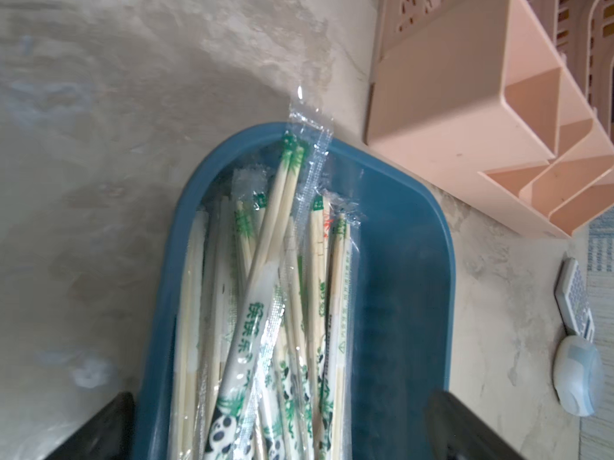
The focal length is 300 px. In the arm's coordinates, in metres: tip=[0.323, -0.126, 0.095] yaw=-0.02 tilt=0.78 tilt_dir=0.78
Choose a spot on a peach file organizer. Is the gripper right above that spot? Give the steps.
Peach file organizer: at (483, 117)
Spot straight below the gripper: (250, 380)
Offset right in the image ~ 0.121 m
Offset up in the image ~ 0.117 m
Image right, in the arm's axes = (cos(yaw), sin(yaw)) = (cos(-0.02), sin(-0.02)) = (1.000, -0.020)
Image up, in the arm's axes = (-sin(yaw), cos(yaw)) = (0.020, 1.000)
Move = offset right * image right + offset up * image up = 0.121 * (1.000, -0.020) + 0.117 * (0.020, 1.000) = (0.123, 0.115) m
New position = tip + move = (0.323, -0.126) + (0.123, 0.115) = (0.446, -0.011) m
Length of the move = sqrt(0.123**2 + 0.115**2) = 0.168 m
Lined up (within 0.02 m)? 0.168 >= 0.02, so no
